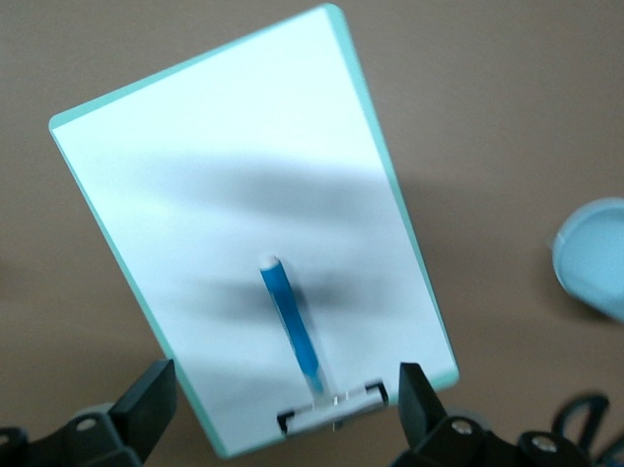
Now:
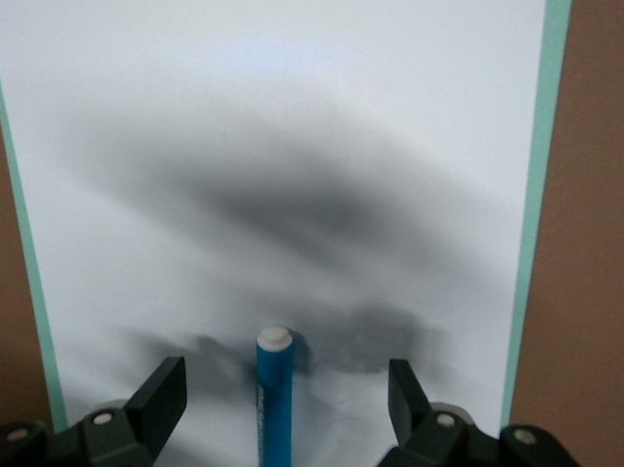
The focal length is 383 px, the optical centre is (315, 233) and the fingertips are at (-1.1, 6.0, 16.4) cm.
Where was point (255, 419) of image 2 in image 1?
[279, 319]
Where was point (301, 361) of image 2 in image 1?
[290, 273]
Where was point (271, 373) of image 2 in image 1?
[274, 284]
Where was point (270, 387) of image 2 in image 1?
[277, 293]
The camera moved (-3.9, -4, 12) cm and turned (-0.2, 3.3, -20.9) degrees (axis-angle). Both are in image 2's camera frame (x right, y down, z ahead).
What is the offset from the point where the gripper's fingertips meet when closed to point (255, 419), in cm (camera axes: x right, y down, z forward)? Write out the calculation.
In image 1: (279, 319)
Lens distortion: small
With the camera's turn undone = (279, 319) rotated by (0.2, -3.3, 20.9) degrees = (229, 296)
Parallax in y = 296 - 419 = -123 px
Pixels from centre = 296 - 233 = 63 px
Depth = (focal length * move down - pixels from centre * move ahead) / parallax = (383 * (-4) - 63 * 12) / (-123) = (-1532 - 756) / (-123) = -2288 / (-123) = 18.6 cm
Right of the camera = (x - centre x) * depth / focal length = (255 - 315) * 18.6 / 383 = -2.9 cm
Down from the camera = (y - centre y) * depth / focal length = (419 - 233) * 18.6 / 383 = 9.0 cm
From the fingertips = (right, down, depth) - fingertips = (-2.9, 9.0, 18.6) - (-1.1, 6.0, 16.4) = (-1.8, 3.0, 2.2) cm
Would the fingertips close on that exact spot? no
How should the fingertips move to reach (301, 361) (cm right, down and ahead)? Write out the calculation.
In image 1: (290, 273)
Lens distortion: small
With the camera's turn undone = (290, 273) rotated by (0.2, -3.3, 20.9) degrees = (256, 256)
Parallax in y = 256 - 361 = -105 px
Pixels from centre = 256 - 233 = 23 px
Depth = (focal length * move down - pixels from centre * move ahead) / parallax = (383 * (-4) - 23 * 12) / (-105) = (-1532 - 276) / (-105) = -1808 / (-105) = 17.2 cm
Right of the camera = (x - centre x) * depth / focal length = (301 - 315) * 17.2 / 383 = -0.6 cm
Down from the camera = (y - centre y) * depth / focal length = (361 - 233) * 17.2 / 383 = 5.7 cm
From the fingertips = (right, down, depth) - fingertips = (-0.6, 5.7, 17.2) - (-1.1, 6.0, 16.4) = (0.5, -0.3, 0.8) cm
Would the fingertips close on that exact spot? maybe
